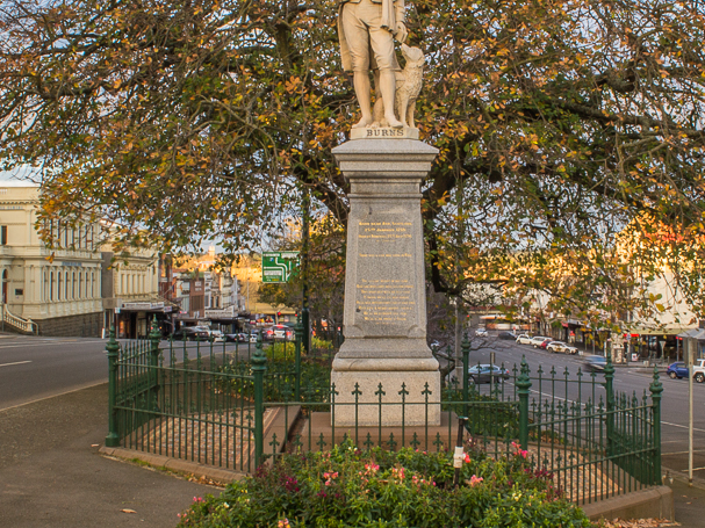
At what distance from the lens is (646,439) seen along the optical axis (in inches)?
379

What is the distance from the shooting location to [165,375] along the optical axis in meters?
10.2

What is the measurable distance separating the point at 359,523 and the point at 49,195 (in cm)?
998

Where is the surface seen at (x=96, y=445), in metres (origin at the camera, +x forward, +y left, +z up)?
(10.54, 3.04, -2.15)

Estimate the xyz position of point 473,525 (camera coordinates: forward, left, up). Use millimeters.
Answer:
(3981, -555, -1191)

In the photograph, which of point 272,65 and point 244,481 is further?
point 272,65

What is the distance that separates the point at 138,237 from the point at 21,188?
63214mm

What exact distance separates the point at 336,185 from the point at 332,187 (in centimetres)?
32

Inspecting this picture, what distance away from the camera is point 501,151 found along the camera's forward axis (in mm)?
11137

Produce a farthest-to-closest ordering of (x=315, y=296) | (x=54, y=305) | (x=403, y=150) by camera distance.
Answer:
1. (x=54, y=305)
2. (x=315, y=296)
3. (x=403, y=150)

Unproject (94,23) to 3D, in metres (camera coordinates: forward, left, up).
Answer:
(13.34, 3.98, 3.72)

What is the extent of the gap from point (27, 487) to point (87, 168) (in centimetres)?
572

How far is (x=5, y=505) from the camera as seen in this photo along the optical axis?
7.76 m

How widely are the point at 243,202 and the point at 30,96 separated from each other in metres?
4.16

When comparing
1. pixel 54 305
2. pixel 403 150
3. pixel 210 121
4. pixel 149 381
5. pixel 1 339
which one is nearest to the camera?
pixel 403 150

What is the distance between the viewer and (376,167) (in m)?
8.69

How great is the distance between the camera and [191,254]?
47.3 feet

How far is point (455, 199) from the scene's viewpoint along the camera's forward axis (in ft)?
42.0

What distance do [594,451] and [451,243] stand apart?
14.5ft

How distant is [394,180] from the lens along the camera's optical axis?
875cm

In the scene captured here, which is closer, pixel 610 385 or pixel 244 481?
pixel 244 481

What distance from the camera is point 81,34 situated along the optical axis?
13.2m

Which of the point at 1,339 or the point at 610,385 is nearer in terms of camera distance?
the point at 610,385
